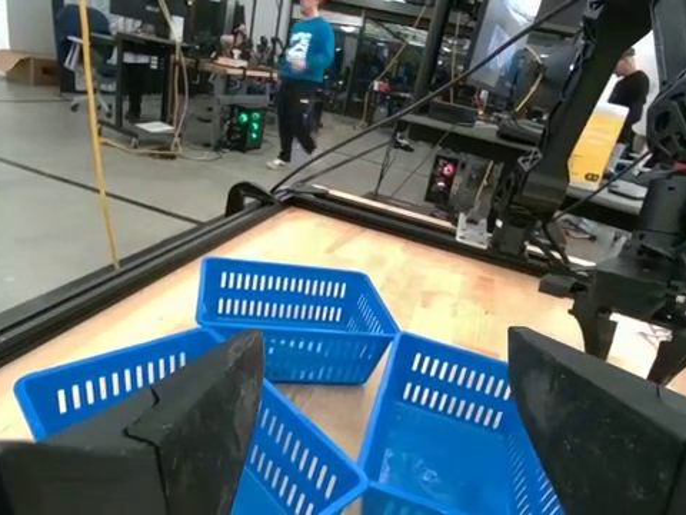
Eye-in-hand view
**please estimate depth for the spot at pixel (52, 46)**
~4.96 m

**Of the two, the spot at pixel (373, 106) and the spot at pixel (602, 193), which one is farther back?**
the spot at pixel (373, 106)

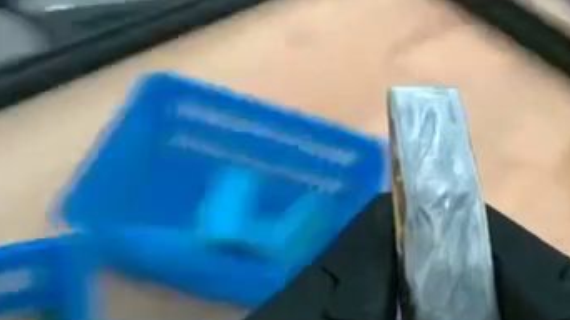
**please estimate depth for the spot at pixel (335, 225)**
~0.35 m

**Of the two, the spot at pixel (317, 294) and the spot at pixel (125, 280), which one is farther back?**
the spot at pixel (125, 280)

